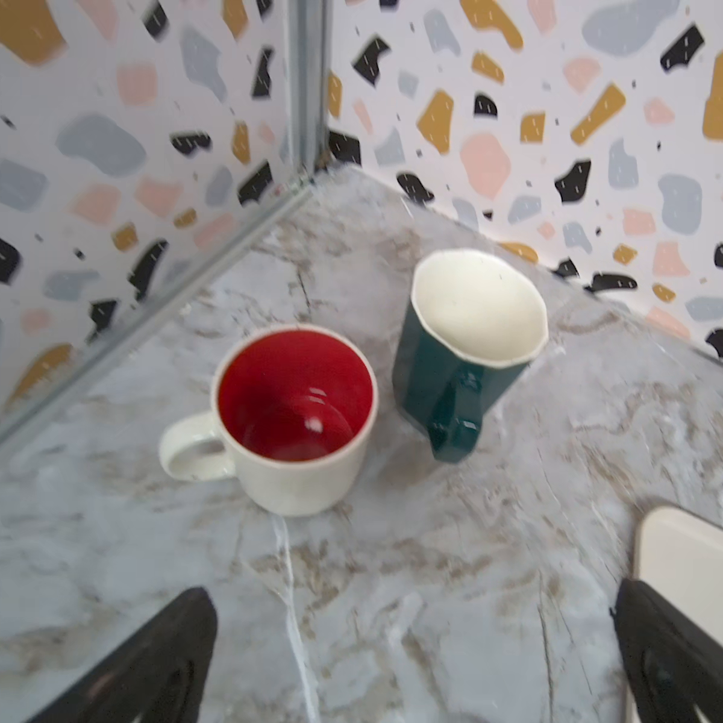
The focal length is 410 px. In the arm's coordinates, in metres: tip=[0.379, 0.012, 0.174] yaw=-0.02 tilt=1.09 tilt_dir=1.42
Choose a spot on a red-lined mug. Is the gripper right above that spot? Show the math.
Red-lined mug: pixel (290, 420)
Where the gripper would land: (347, 647)
Error right in the image ≈ -0.051 m
Error up in the image ≈ 0.122 m
Image right, in the arm's axes = (cos(yaw), sin(yaw)) = (cos(-0.02), sin(-0.02)) = (1.000, -0.020)
Image up, in the arm's axes = (-sin(yaw), cos(yaw)) = (0.020, 1.000)
Move = error right × image right + error up × image up = -0.051 × (1.000, -0.020) + 0.122 × (0.020, 1.000) = (-0.049, 0.123) m
New position = tip + move = (0.379, 0.012) + (-0.049, 0.123) = (0.330, 0.135) m
Distance to move = √((-0.049)² + 0.123²) = 0.132 m
Lined up (within 0.02 m)? 0.132 ≥ 0.02, so no
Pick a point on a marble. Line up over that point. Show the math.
Marble: pixel (422, 604)
Where the gripper would land: (347, 647)
Error right in the image ≈ 0.044 m
Error up in the image ≈ 0.021 m
Image right, in the arm's axes = (cos(yaw), sin(yaw)) = (cos(-0.02), sin(-0.02)) = (1.000, -0.020)
Image up, in the arm's axes = (-sin(yaw), cos(yaw)) = (0.020, 1.000)
Move = error right × image right + error up × image up = 0.044 × (1.000, -0.020) + 0.021 × (0.020, 1.000) = (0.044, 0.020) m
New position = tip + move = (0.379, 0.012) + (0.044, 0.020) = (0.423, 0.032) m
Distance to move = √(0.044² + 0.020²) = 0.048 m
Lined up before moving (within 0.02 m)? 0.048 ≥ 0.02, so no
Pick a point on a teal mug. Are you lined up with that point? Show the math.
Teal mug: pixel (470, 292)
Where the gripper would land: (347, 647)
Error right in the image ≈ 0.055 m
Error up in the image ≈ 0.182 m
Image right, in the arm's axes = (cos(yaw), sin(yaw)) = (cos(-0.02), sin(-0.02)) = (1.000, -0.020)
Image up, in the arm's axes = (-sin(yaw), cos(yaw)) = (0.020, 1.000)
Move = error right × image right + error up × image up = 0.055 × (1.000, -0.020) + 0.182 × (0.020, 1.000) = (0.059, 0.181) m
New position = tip + move = (0.379, 0.012) + (0.059, 0.181) = (0.438, 0.193) m
Distance to move = √(0.059² + 0.181²) = 0.190 m
Lined up (within 0.02 m)? 0.190 ≥ 0.02, so no
